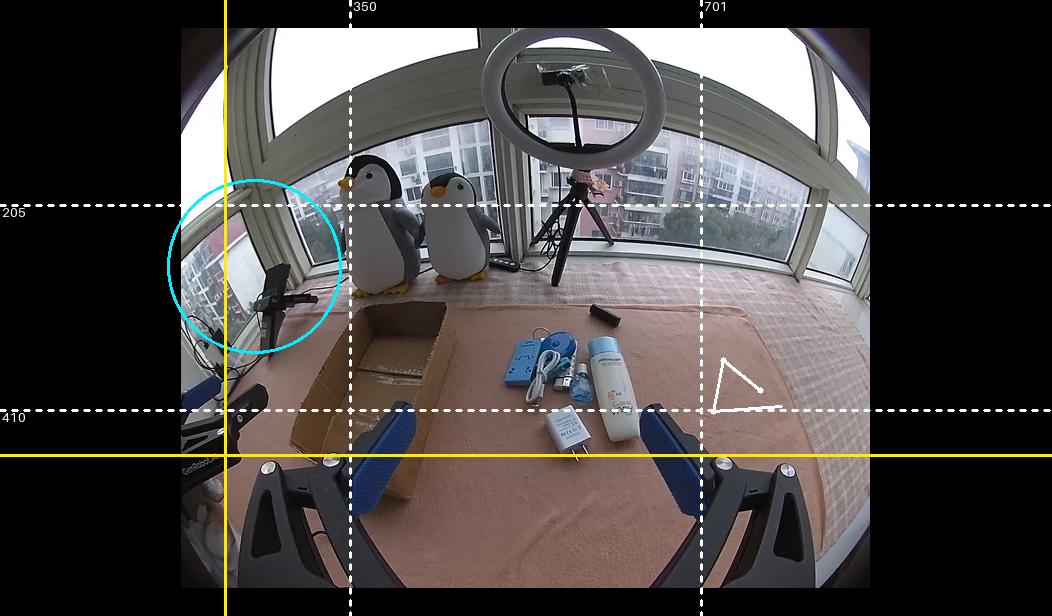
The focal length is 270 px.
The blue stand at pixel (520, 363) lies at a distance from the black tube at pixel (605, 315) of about 159 millimeters.
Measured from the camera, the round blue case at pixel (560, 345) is 353 millimeters away.
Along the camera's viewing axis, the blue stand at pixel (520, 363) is 349 millimeters out.
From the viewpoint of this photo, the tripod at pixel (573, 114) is 295 millimeters away.
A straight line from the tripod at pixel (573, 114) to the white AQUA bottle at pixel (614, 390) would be 388 millimeters long.
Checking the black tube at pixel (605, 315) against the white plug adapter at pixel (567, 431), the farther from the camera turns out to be the black tube.
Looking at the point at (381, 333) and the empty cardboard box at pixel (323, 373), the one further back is the point at (381, 333).
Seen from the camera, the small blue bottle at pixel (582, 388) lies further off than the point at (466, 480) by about 60 millimeters.
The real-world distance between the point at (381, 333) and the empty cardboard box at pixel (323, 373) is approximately 138 millimeters.
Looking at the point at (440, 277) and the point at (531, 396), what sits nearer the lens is the point at (531, 396).
